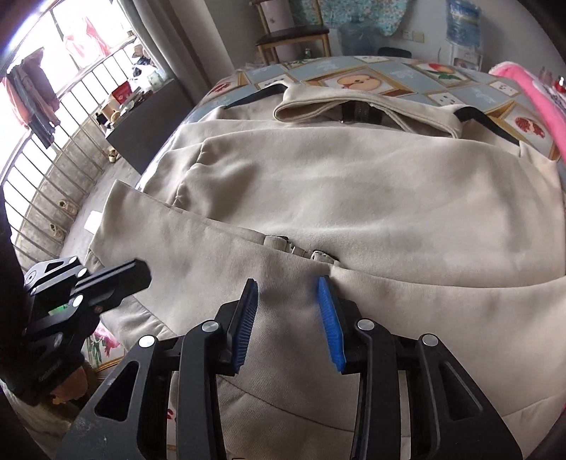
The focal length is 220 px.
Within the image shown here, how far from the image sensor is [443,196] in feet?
0.435

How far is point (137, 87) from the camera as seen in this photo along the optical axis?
89.1 centimetres

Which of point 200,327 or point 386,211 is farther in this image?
point 386,211

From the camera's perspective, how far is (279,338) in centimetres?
10.9

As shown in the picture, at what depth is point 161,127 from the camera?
109.2cm

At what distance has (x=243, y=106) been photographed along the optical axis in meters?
0.270

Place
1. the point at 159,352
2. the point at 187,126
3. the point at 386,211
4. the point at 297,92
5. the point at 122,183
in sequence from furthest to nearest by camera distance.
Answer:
the point at 187,126 → the point at 297,92 → the point at 122,183 → the point at 386,211 → the point at 159,352

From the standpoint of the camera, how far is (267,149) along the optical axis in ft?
0.649

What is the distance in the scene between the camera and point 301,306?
11.7 cm

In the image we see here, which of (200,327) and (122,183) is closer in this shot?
(200,327)

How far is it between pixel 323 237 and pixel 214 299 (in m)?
0.081

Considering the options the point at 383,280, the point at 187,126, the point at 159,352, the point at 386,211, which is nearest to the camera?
the point at 159,352

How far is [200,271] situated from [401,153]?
180 mm

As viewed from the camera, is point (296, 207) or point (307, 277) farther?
point (296, 207)

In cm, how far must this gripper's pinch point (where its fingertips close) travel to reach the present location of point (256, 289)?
2.3

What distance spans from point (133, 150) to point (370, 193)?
1.450m

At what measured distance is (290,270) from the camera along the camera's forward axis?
0.124 m

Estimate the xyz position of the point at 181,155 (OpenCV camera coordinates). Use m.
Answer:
(-0.126, -0.090, 0.222)

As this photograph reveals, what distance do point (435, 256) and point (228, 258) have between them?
133 mm

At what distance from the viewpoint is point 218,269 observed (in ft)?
0.452

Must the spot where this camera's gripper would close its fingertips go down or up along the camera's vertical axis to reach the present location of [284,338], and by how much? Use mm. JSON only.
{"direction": "down", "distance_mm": 22}

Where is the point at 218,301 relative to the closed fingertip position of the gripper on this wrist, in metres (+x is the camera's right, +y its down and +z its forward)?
(-0.047, 0.008, 0.002)

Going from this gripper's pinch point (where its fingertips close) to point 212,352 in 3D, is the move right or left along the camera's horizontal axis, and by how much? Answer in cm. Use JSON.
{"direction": "left", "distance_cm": 2.9}

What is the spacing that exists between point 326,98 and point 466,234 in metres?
0.171

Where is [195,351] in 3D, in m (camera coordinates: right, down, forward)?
(-0.032, 0.041, 0.062)

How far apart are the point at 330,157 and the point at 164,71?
146.6cm

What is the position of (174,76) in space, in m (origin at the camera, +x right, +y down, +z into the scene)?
(-0.739, -1.003, 0.993)
